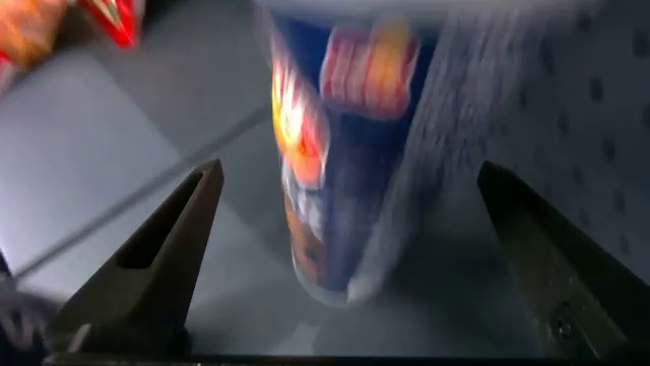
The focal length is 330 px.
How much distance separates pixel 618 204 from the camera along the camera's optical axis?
0.664 feet

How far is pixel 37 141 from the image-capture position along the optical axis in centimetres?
27.8

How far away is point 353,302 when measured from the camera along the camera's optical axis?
0.220m

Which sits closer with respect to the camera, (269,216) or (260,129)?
(269,216)

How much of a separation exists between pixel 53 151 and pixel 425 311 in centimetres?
31.2

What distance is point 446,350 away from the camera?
20.7cm

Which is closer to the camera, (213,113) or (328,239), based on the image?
(328,239)

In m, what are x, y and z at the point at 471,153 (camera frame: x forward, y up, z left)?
(0.258, 0.023, -0.114)

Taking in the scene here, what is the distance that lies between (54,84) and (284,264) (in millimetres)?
280

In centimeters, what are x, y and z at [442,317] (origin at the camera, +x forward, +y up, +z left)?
(21.8, -8.7, -7.7)

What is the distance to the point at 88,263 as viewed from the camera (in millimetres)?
227

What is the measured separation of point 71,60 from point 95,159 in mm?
132

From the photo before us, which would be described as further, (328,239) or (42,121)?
(42,121)

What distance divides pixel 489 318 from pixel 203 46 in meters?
0.352

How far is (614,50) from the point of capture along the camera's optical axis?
0.158m

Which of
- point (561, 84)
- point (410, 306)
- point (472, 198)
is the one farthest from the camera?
point (472, 198)

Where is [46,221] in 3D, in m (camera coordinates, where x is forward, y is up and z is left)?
(0.243, -0.027, 0.201)

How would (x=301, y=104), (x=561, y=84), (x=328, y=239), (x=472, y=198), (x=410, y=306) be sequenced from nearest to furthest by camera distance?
(x=301, y=104) → (x=328, y=239) → (x=561, y=84) → (x=410, y=306) → (x=472, y=198)

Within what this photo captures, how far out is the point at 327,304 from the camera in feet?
0.719

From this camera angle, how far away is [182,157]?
276 mm

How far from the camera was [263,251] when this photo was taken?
23.7 centimetres

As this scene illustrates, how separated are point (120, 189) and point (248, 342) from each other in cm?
15.4

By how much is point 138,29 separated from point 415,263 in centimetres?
34.6
